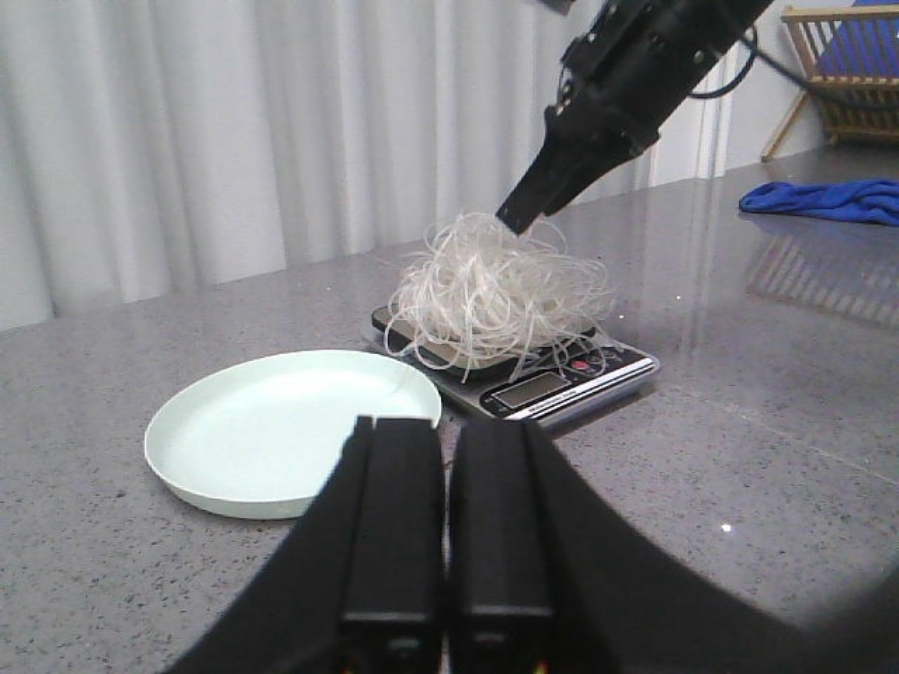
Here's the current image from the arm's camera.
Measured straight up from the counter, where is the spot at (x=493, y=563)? It's 7.3 inches up.
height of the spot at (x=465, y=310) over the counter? Its height is 2.8 inches.
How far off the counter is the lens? The camera is at 9.6 inches.
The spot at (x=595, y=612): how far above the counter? Its height is 7.6 inches.
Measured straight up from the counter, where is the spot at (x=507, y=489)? Its height is 7.3 inches.
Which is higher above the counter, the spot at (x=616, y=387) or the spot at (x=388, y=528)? The spot at (x=388, y=528) is higher.
